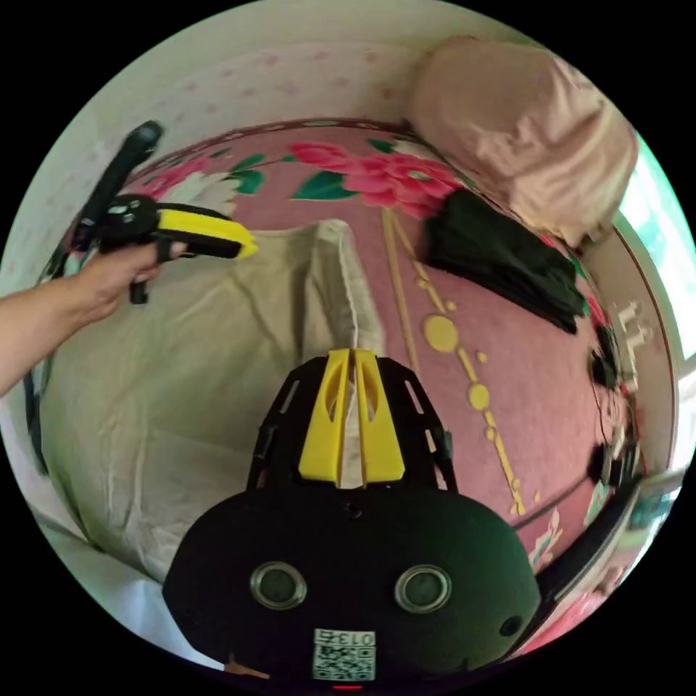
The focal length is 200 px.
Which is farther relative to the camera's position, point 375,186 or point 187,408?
point 375,186

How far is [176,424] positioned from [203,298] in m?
0.195

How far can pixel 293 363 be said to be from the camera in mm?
243

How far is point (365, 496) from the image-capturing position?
49 mm

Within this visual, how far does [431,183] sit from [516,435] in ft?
2.280

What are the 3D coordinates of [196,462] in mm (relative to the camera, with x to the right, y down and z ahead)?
(-189, 133, 189)

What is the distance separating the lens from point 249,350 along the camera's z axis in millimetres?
246

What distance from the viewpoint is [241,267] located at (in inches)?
11.64

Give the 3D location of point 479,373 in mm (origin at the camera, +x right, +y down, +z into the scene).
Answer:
(196, 28, 268)

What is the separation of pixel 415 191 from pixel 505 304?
0.390 metres

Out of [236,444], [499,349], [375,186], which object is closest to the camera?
[236,444]

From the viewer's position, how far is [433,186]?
46.2cm

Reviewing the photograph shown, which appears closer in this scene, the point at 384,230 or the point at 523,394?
the point at 523,394

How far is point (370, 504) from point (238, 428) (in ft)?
0.720

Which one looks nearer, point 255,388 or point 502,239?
point 255,388

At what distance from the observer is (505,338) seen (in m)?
0.292

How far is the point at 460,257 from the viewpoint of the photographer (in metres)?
0.299

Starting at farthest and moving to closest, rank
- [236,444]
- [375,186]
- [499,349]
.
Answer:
[375,186]
[499,349]
[236,444]

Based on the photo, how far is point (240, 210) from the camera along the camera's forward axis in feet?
1.208

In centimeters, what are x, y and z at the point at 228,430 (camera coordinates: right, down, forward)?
(-14.5, 9.1, 21.0)

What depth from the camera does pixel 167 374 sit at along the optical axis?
22.4 centimetres

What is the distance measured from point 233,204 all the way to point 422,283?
488mm

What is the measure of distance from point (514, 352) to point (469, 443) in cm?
18.1
